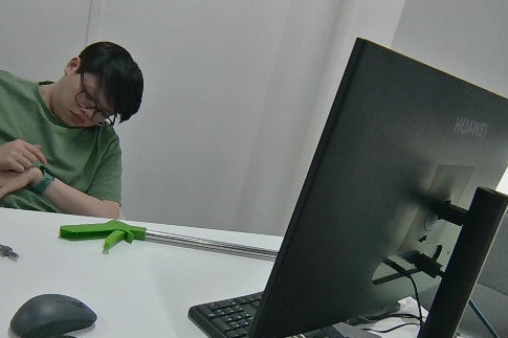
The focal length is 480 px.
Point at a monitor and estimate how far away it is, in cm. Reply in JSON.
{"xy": [414, 136], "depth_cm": 51.5}
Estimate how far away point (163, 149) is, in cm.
228.6
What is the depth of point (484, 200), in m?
0.586
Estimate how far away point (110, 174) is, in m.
1.405
